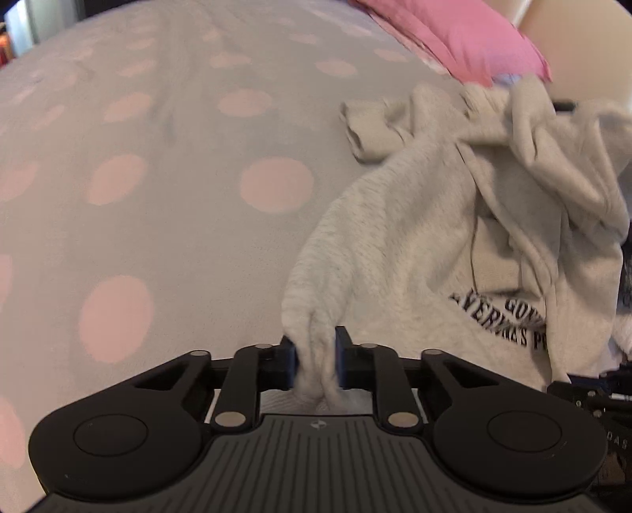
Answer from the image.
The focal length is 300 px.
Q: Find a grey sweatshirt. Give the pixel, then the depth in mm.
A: <415, 252>, 224 millimetres
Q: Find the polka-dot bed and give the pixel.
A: <166, 220>
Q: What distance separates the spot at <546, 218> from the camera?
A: 209 millimetres
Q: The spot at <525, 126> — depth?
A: 180 millimetres
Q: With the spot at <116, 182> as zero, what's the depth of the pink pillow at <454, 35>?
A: 243 millimetres
